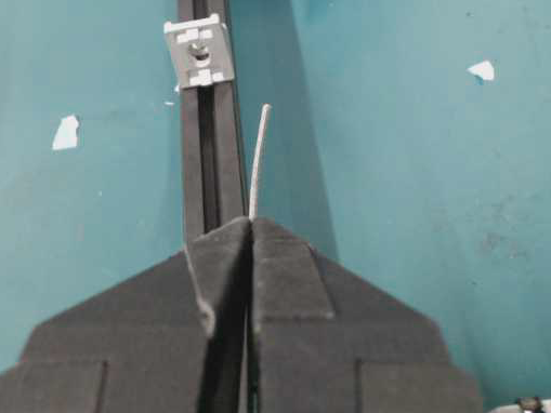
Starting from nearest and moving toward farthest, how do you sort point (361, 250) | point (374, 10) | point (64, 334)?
point (64, 334), point (361, 250), point (374, 10)

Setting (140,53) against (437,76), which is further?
(140,53)

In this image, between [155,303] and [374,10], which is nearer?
[155,303]

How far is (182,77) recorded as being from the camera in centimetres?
25.2

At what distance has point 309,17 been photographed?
1.077 feet

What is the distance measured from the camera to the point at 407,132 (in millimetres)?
280

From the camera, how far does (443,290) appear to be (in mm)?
237

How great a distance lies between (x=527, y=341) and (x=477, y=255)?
0.112 feet

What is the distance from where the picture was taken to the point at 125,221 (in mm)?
272

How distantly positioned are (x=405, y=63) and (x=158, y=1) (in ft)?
0.426

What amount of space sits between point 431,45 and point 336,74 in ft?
0.143

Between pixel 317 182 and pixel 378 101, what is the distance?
0.048 m

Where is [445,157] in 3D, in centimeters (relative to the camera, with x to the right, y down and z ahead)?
(6.5, -1.9, 27.0)

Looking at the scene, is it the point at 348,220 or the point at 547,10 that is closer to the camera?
the point at 348,220

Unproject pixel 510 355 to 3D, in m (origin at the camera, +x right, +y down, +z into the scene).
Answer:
(0.074, 0.047, 0.221)

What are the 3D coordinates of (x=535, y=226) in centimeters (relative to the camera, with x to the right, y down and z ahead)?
(9.1, 0.7, 24.7)

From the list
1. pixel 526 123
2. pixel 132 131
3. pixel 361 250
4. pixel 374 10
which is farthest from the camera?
pixel 374 10

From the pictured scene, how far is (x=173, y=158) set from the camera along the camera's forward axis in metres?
0.288

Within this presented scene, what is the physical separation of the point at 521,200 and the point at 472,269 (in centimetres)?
3.5

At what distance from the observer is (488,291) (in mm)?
234

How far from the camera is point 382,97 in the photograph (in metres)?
0.292

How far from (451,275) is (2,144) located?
7.77 inches

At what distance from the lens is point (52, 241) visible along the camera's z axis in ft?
0.889
